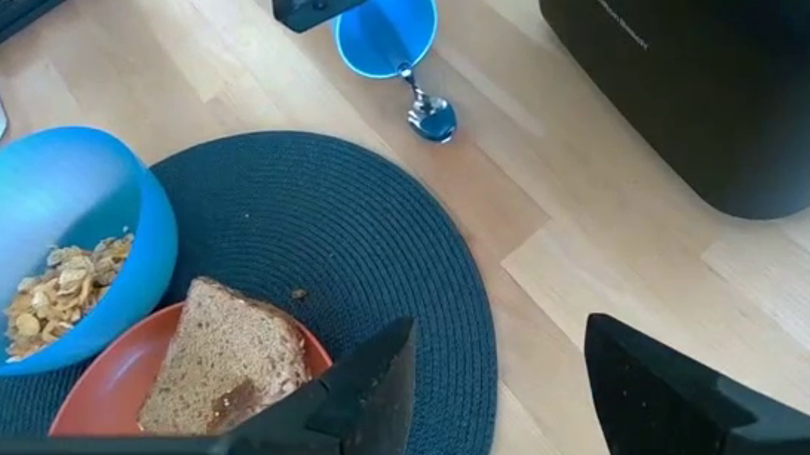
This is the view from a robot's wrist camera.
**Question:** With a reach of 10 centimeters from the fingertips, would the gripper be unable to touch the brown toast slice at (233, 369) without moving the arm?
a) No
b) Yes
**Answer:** b

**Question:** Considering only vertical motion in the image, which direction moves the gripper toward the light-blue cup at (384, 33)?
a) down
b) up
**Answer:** b

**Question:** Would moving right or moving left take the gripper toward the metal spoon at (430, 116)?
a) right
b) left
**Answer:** b

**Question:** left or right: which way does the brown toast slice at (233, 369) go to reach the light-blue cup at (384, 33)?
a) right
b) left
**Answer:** a

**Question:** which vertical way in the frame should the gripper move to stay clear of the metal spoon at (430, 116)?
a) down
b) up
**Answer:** a

